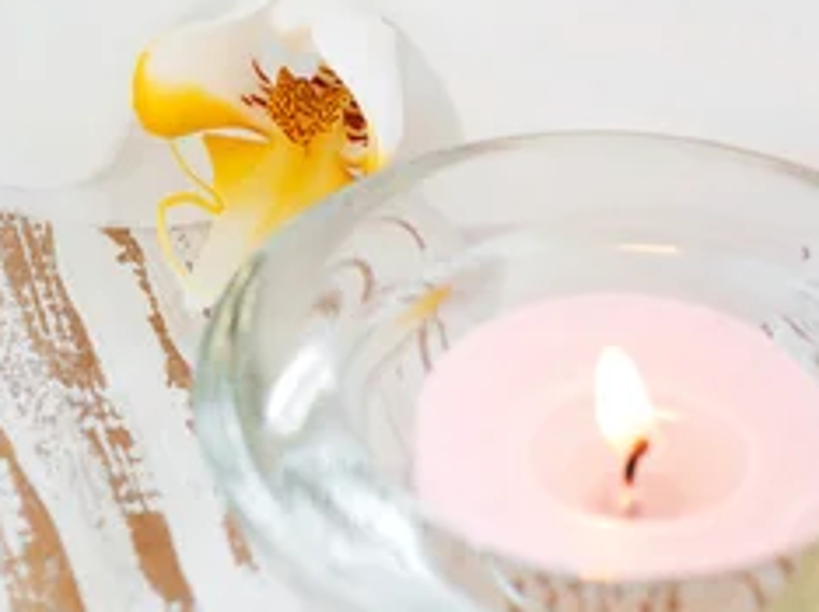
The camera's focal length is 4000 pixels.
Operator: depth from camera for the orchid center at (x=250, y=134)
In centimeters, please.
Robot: 30.5 cm
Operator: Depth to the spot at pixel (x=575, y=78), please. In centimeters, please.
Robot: 29.8 cm
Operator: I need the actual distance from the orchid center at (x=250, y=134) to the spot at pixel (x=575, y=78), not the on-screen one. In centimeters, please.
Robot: 2.5 cm
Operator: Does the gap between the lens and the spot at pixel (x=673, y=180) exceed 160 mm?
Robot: yes
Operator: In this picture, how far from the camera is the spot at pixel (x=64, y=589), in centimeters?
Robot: 27.6 cm
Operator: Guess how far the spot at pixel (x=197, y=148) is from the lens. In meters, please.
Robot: 0.310 m
